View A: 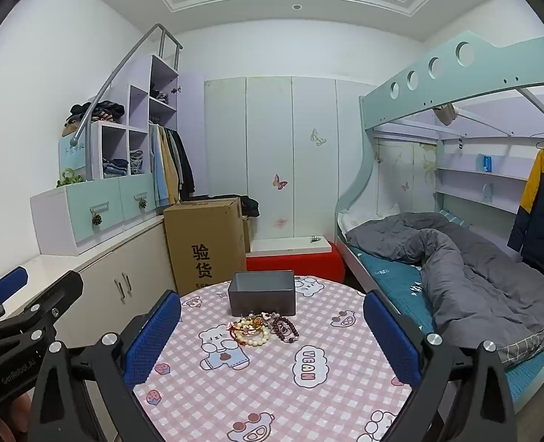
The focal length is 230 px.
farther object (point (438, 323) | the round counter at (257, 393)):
point (438, 323)
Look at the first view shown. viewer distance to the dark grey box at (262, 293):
45.2 cm
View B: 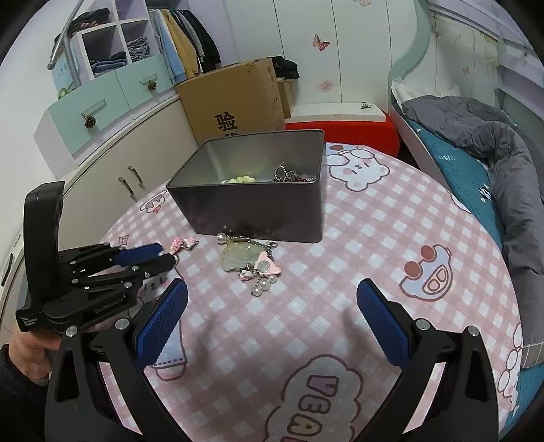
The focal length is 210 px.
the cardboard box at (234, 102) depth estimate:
86.7 cm
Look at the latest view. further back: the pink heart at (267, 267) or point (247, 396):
the pink heart at (267, 267)
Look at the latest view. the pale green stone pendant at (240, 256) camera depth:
18.6 cm
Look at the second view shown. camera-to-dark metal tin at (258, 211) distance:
17.4 cm
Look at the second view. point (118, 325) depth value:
6.0 cm
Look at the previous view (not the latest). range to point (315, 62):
167.3 cm
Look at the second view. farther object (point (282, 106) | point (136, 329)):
point (282, 106)
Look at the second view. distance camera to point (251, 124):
95.2 cm
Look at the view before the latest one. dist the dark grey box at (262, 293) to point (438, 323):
68.9 cm
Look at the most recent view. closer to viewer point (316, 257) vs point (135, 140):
point (316, 257)
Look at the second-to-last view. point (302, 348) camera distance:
36.3 cm
